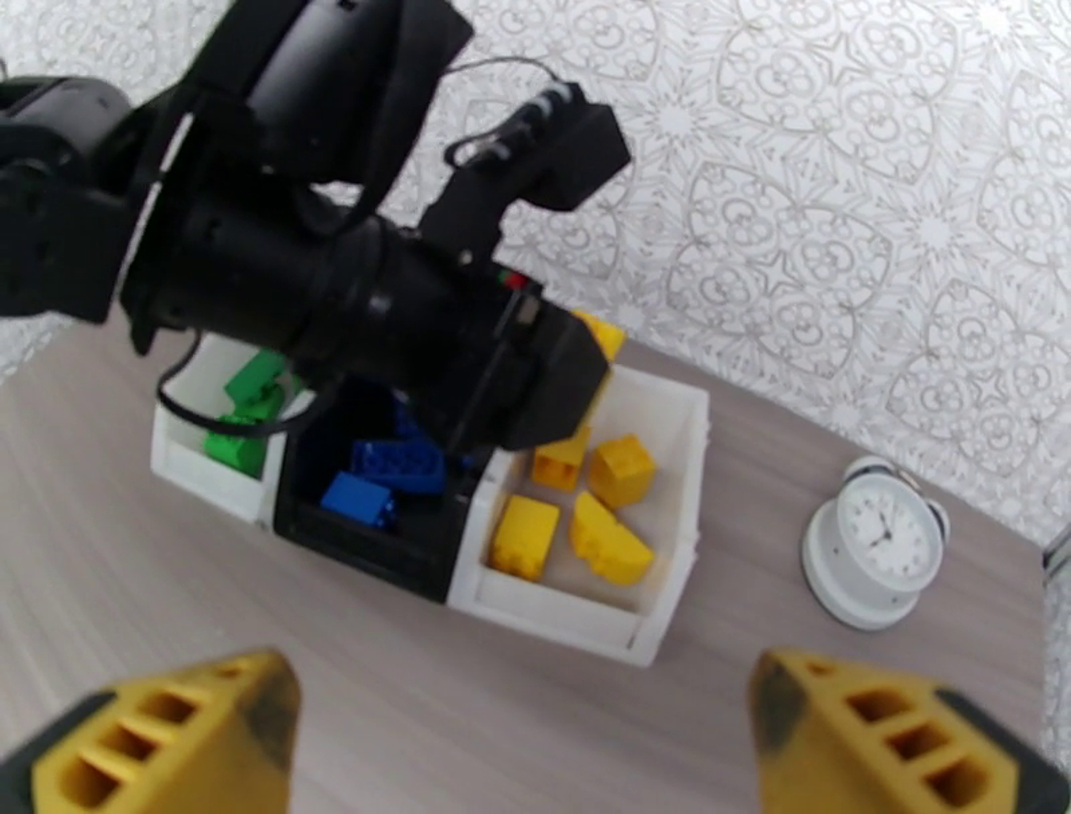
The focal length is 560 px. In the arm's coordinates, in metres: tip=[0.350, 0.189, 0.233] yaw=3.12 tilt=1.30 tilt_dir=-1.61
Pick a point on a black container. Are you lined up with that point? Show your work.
Black container: at (402, 557)
Where the gripper would land if lowered vertically: (505, 810)
Gap right in the image ≈ -0.063 m
Gap up in the image ≈ 0.137 m
Image right, in the arm's axes = (cos(yaw), sin(yaw)) = (cos(3.12), sin(3.12)) = (-1.000, 0.022)
Image up, in the arm's axes = (-sin(yaw), cos(yaw)) = (-0.022, -1.000)
Move = gap right × image right + gap up × image up = -0.063 × (-1.000, 0.022) + 0.137 × (-0.022, -1.000) = (0.060, -0.138) m
Target = tip + move = (0.350, 0.189) + (0.060, -0.138) = (0.410, 0.051) m
Length of the move = √(0.060² + (-0.138)²) = 0.150 m
Lined up (within 0.02 m)? 0.150 ≥ 0.02, so no
